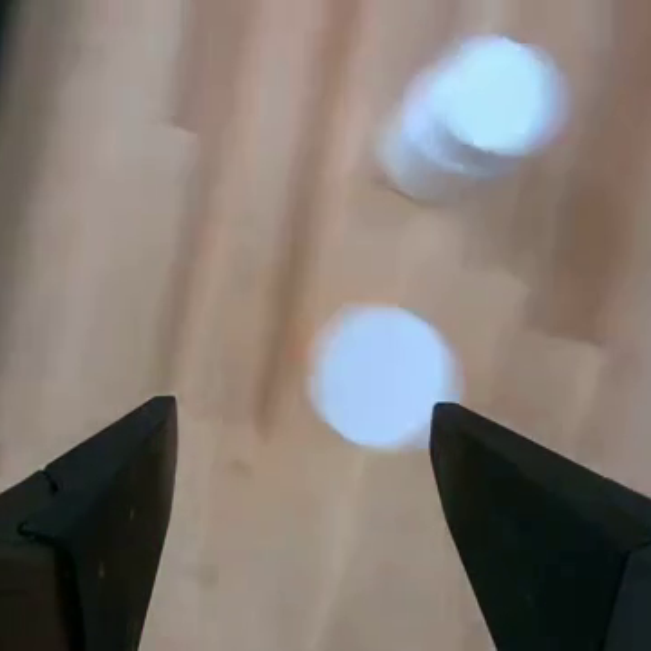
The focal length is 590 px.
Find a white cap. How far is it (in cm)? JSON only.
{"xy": [384, 355], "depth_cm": 17.9}
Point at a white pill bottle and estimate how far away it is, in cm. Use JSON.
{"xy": [480, 116], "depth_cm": 17.3}
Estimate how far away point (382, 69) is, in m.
0.241
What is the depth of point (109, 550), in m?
0.070
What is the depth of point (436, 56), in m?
0.242
